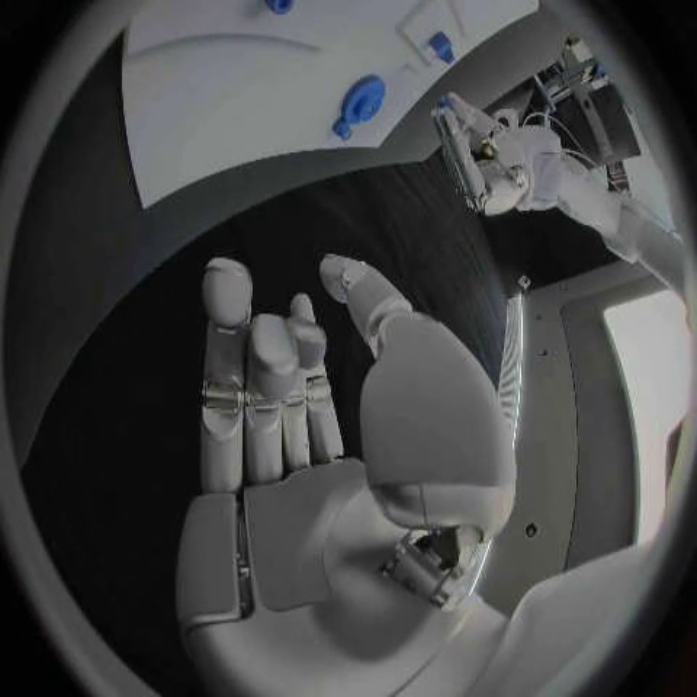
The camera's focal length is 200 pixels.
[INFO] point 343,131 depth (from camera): 196 millimeters
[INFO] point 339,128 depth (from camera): 194 millimeters
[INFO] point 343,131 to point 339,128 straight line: 7 millimeters
